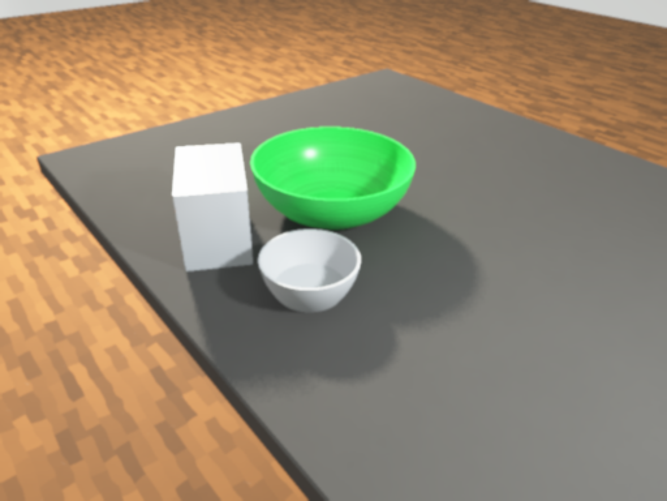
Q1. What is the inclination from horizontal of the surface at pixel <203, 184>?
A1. 0 degrees

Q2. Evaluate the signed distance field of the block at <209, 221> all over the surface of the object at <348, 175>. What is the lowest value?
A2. 1.0 cm

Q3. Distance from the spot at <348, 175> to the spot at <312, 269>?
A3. 20.2 cm

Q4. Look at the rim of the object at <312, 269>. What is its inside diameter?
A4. 9.6 cm

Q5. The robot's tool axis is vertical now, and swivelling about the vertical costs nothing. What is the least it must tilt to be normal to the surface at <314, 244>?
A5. 73 degrees

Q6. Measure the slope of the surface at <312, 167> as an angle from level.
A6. 47 degrees

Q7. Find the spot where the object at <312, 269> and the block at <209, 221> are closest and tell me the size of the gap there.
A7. 2.6 cm

